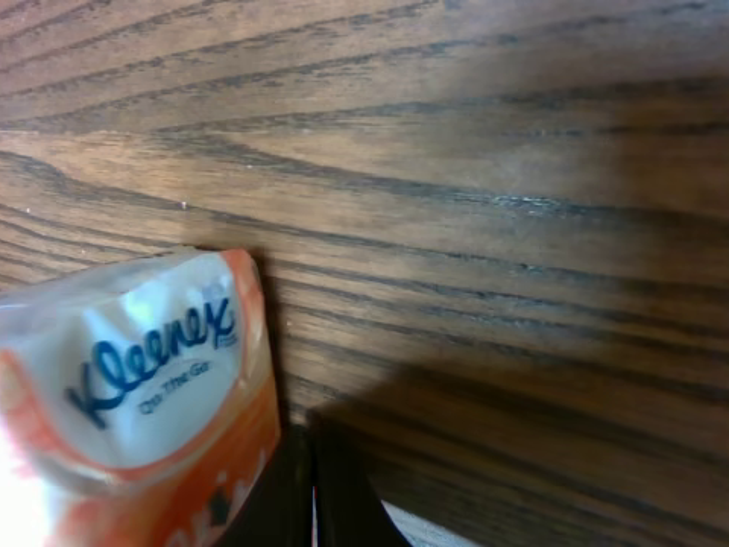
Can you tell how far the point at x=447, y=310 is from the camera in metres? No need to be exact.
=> 0.08 metres
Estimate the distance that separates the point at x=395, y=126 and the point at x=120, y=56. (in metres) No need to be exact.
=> 0.06 metres
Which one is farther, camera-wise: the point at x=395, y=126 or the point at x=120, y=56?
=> The point at x=120, y=56
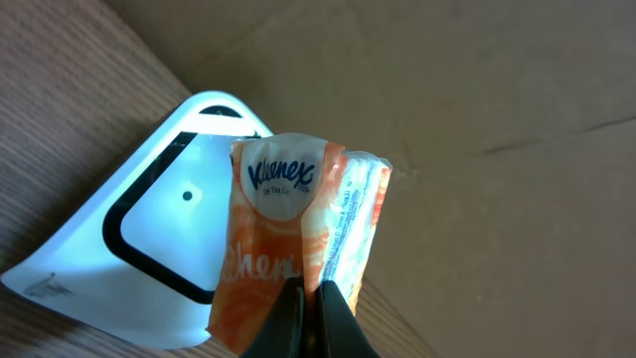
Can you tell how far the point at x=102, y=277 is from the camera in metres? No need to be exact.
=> 0.13 metres
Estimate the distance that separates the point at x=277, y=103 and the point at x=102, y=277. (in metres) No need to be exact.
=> 0.15 metres
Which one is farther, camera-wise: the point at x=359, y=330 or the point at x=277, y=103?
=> The point at x=277, y=103
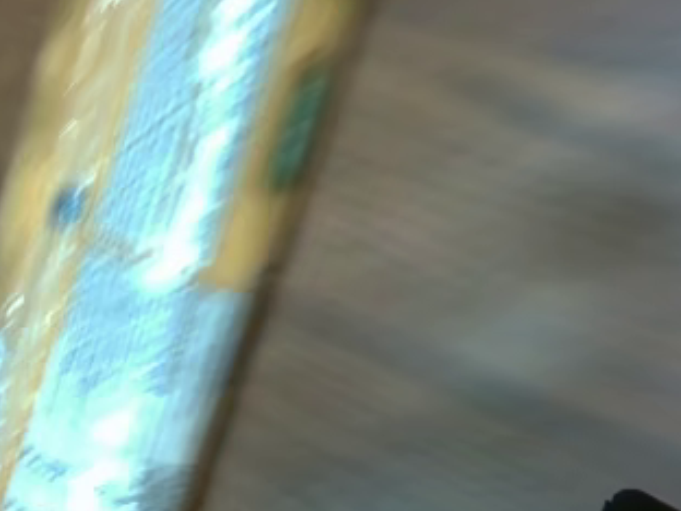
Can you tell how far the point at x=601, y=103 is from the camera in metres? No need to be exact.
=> 0.17 metres
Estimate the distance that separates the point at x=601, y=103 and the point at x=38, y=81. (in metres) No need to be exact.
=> 0.14 metres
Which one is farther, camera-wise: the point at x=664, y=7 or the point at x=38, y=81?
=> The point at x=38, y=81
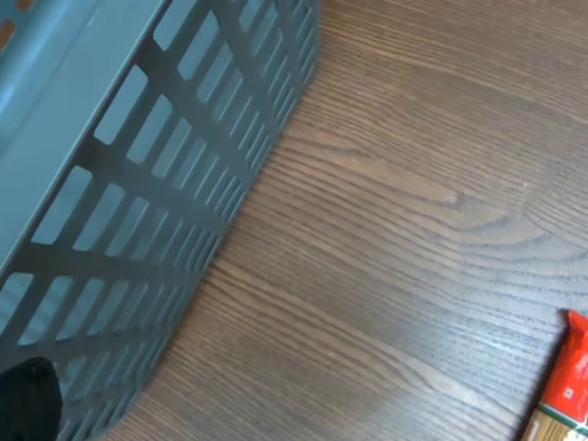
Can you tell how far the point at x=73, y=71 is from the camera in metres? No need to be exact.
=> 0.13 metres
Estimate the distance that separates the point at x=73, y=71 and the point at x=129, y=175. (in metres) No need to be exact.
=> 0.06 metres
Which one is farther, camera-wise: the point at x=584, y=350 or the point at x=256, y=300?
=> The point at x=256, y=300
